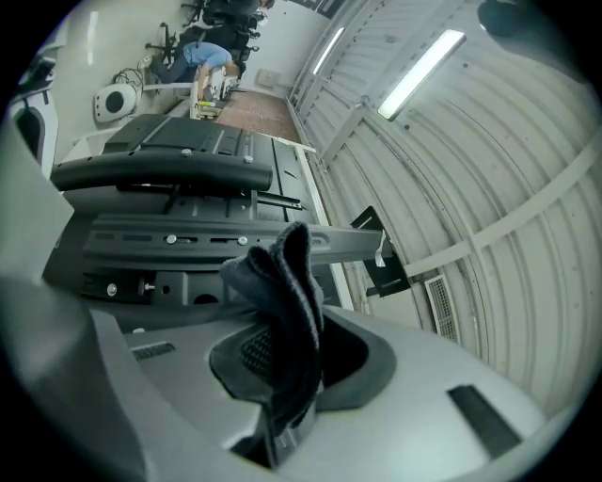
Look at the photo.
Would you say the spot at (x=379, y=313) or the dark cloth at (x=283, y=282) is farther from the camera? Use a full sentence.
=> Of the spot at (x=379, y=313) and the dark cloth at (x=283, y=282), the one with the larger depth is the spot at (x=379, y=313).
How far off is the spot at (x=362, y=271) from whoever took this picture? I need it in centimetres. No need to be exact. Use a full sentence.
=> In this image, the depth of the spot at (x=362, y=271) is roughly 150 centimetres.
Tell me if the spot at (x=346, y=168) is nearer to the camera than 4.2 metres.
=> yes
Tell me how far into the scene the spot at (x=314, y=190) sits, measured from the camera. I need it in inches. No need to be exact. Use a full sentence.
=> Relative to the camera, the spot at (x=314, y=190) sits at a depth of 28 inches.
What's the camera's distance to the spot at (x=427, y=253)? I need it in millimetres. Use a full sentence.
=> From the lens, the spot at (x=427, y=253) is about 1052 millimetres away.
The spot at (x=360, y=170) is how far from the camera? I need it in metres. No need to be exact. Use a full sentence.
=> The spot at (x=360, y=170) is at a depth of 1.78 metres.
